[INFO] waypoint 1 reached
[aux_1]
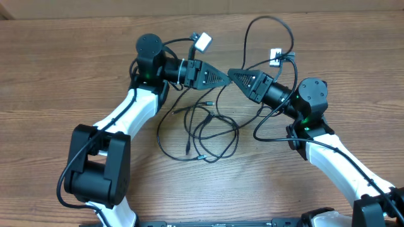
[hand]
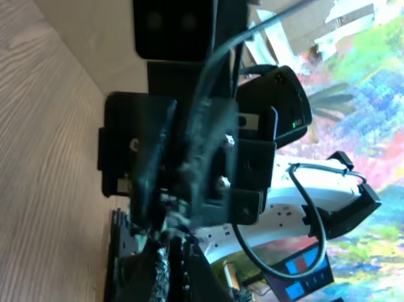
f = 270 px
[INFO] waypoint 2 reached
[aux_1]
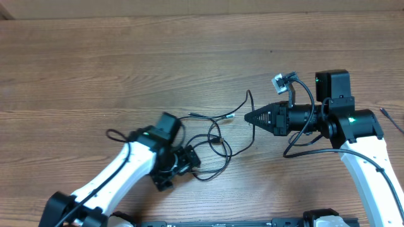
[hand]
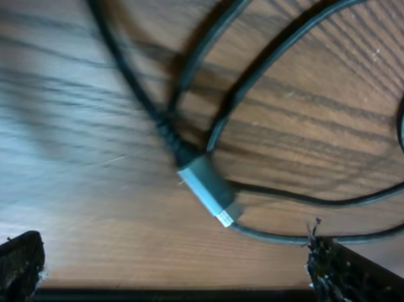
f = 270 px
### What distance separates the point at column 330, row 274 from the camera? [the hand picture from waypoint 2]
About 8.6 centimetres

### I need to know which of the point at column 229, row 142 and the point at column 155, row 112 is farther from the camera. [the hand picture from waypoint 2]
The point at column 229, row 142

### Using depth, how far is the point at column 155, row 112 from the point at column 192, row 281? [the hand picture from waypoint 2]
About 17.9 centimetres

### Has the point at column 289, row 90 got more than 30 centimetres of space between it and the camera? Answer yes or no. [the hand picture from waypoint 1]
No

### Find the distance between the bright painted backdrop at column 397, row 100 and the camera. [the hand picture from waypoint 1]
About 112.6 centimetres

